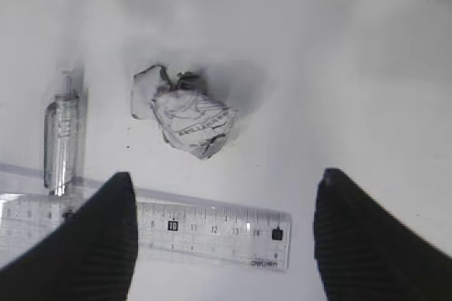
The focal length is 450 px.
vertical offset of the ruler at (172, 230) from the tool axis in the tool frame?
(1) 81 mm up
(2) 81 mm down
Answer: (2)
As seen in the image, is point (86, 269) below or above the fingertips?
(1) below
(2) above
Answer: (1)
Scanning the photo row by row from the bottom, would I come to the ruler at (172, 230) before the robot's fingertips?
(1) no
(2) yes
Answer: (2)
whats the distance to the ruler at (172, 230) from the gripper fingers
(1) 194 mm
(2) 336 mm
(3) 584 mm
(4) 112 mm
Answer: (4)
